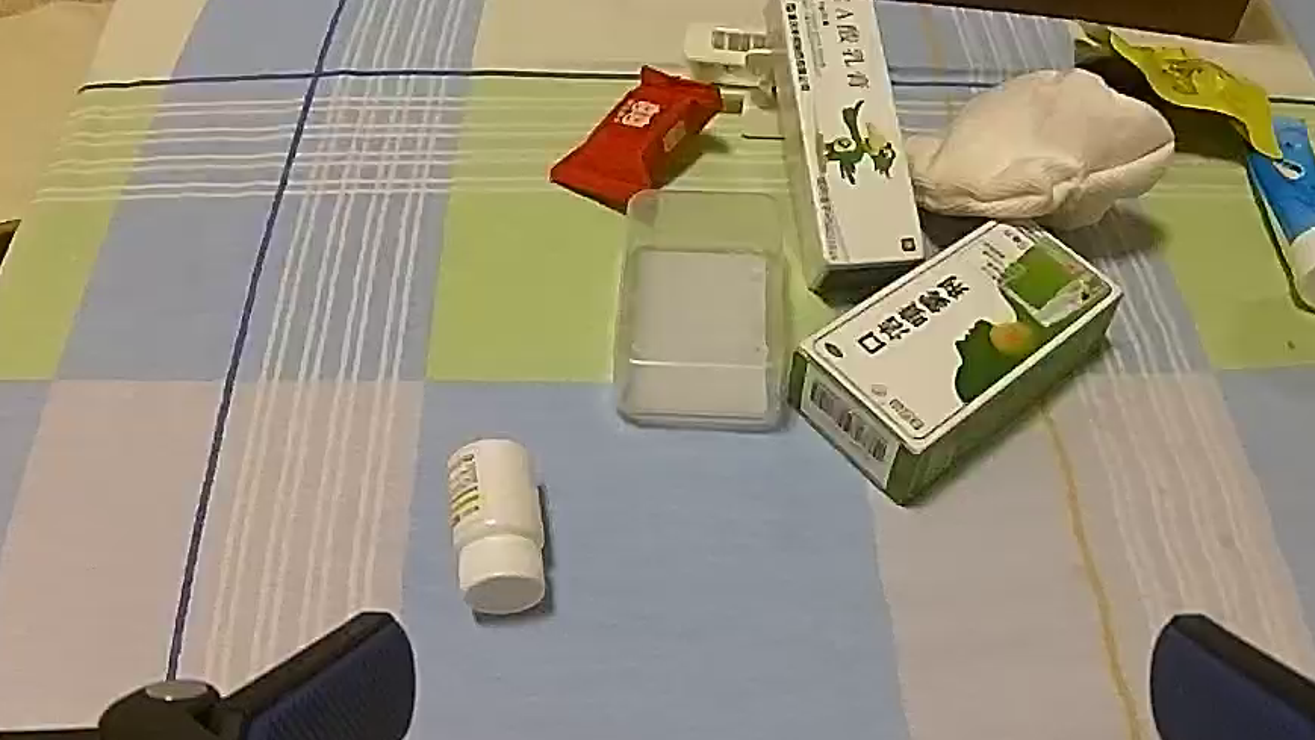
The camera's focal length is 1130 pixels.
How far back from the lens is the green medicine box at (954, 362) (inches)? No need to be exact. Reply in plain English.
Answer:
The depth of the green medicine box at (954, 362) is 14 in.
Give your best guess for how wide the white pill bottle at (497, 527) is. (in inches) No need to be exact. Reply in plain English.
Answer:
From the image, the width of the white pill bottle at (497, 527) is estimated at 1 in.
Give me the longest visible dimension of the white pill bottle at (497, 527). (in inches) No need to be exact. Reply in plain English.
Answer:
Based on the photo, the length of the white pill bottle at (497, 527) is estimated at 2 in.
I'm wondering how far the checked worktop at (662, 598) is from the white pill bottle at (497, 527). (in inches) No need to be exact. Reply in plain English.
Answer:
The white pill bottle at (497, 527) and the checked worktop at (662, 598) are 2 in apart.
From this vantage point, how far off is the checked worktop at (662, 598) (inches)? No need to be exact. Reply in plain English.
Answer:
In camera coordinates, the checked worktop at (662, 598) has a depth of 13 in.
